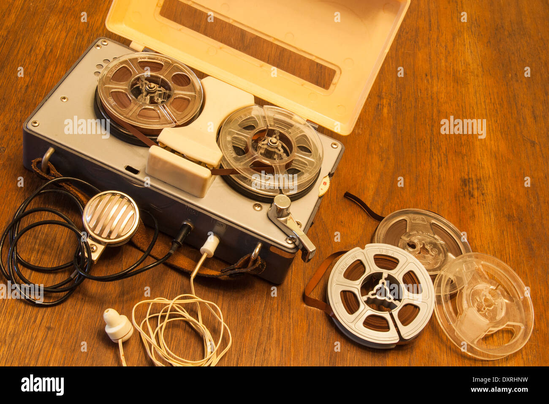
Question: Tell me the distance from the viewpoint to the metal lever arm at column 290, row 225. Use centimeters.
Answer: Roughly 56.5 cm.

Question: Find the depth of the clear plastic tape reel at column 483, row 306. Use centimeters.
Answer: Depth: 60.8 cm.

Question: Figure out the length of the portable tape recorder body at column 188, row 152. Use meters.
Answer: Approximately 0.215 m.

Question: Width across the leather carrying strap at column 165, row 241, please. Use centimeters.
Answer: About 1.8 cm, judging by the image.

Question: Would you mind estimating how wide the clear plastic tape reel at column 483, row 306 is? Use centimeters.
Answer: It measures about 6.9 cm.

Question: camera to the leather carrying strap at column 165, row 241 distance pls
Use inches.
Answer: 24.0 in or so.

